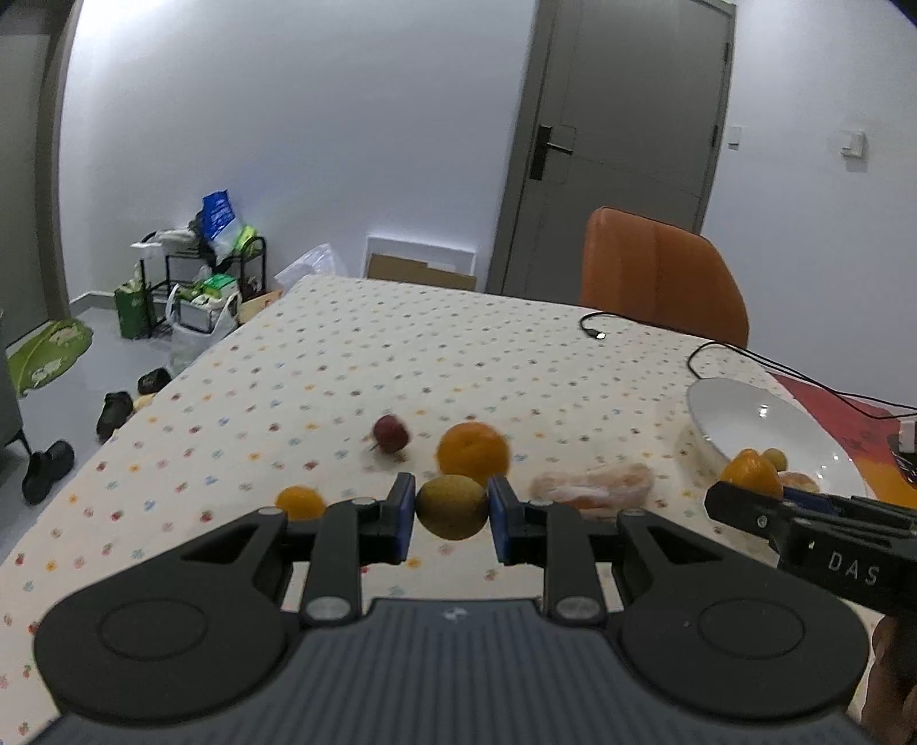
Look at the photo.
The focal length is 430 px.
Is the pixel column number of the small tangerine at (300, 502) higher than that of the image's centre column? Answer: No.
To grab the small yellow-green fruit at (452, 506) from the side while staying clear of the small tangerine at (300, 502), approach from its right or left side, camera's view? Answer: Right.
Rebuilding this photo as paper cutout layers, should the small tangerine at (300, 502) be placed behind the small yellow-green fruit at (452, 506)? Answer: Yes.
